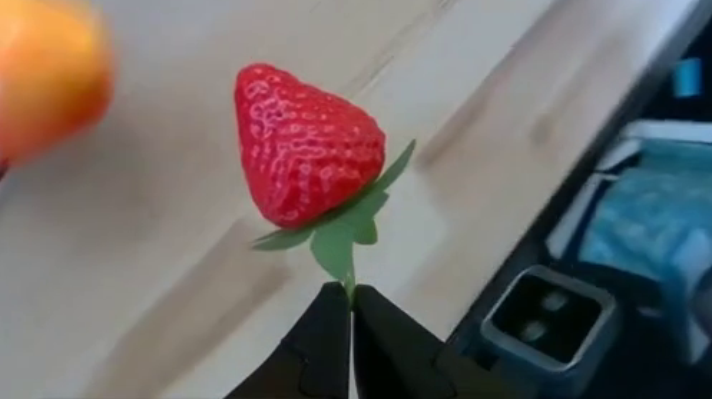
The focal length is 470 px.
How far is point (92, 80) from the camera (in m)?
0.091
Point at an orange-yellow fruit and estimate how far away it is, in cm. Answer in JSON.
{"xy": [22, 59], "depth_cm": 8.2}
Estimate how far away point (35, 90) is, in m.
0.084
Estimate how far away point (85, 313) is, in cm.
12.6
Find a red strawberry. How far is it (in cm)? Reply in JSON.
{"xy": [313, 139], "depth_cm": 9.3}
